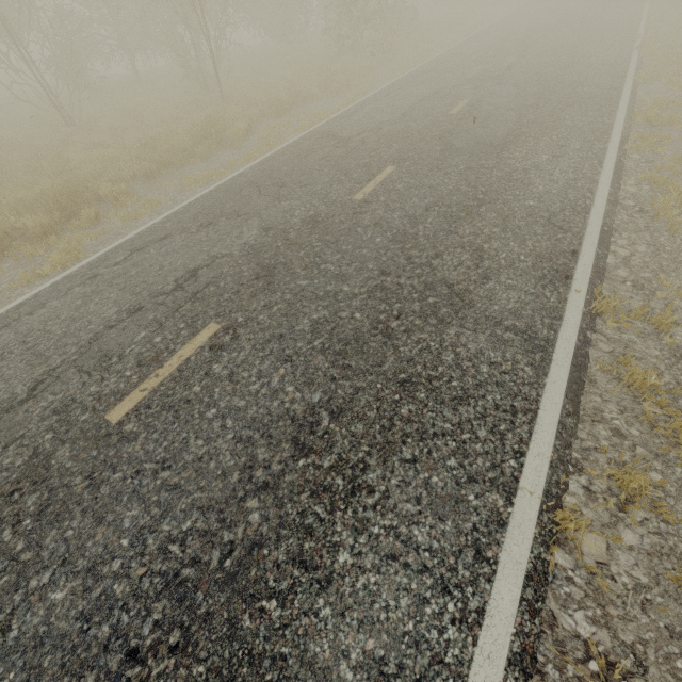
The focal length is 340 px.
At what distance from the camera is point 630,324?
12.0ft

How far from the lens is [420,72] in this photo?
12797 millimetres

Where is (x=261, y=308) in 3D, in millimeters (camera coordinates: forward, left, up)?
(4305, 1002, 410)

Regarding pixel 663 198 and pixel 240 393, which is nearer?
pixel 240 393

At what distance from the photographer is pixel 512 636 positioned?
6.86 feet

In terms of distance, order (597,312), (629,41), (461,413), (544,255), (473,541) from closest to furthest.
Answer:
(473,541), (461,413), (597,312), (544,255), (629,41)

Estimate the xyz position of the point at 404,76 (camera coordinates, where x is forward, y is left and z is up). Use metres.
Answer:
(12.91, -2.40, 10.03)

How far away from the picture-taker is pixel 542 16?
18.2 metres

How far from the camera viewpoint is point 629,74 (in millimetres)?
9688

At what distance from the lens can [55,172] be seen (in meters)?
9.67

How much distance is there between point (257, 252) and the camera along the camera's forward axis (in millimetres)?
5258

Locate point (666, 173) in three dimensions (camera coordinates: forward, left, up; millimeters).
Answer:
(5973, -5702, 2940)

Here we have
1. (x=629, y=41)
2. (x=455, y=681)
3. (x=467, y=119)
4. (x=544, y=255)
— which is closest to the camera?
(x=455, y=681)

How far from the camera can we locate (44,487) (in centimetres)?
298

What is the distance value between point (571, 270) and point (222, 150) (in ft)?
31.7

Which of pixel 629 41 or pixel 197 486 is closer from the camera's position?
pixel 197 486

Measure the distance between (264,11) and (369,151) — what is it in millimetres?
19453

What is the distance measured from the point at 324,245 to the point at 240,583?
4203 millimetres

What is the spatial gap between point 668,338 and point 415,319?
2594 millimetres

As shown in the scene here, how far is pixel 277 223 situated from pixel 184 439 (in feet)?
13.1

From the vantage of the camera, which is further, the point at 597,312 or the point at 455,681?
the point at 597,312

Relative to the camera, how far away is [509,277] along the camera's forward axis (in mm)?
4262

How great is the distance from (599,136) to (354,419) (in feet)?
26.4
